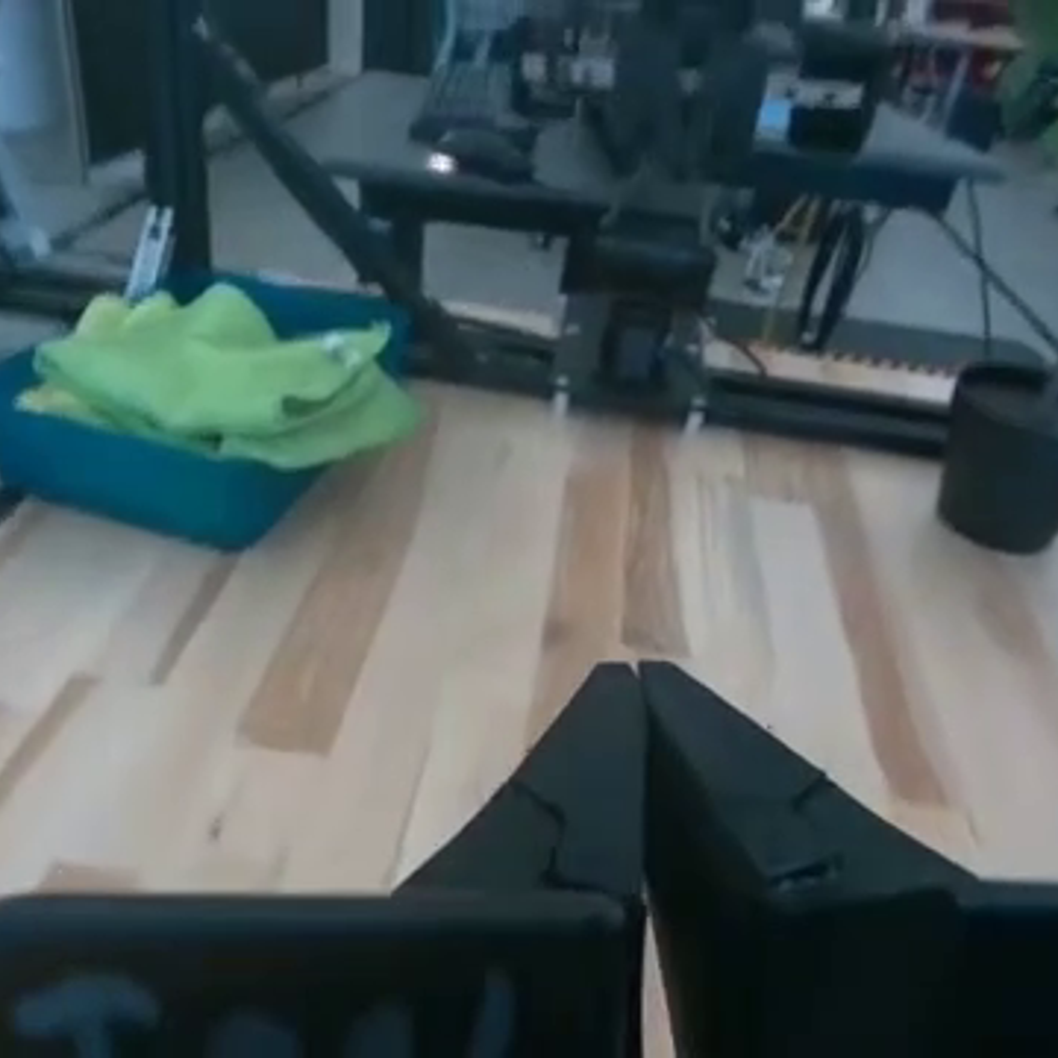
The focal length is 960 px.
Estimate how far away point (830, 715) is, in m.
0.50
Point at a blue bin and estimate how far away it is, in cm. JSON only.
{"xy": [157, 486], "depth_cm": 53.7}
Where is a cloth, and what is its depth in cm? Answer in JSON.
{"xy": [174, 371], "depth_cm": 55.7}
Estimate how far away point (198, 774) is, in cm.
41.9
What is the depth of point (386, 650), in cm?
49.9
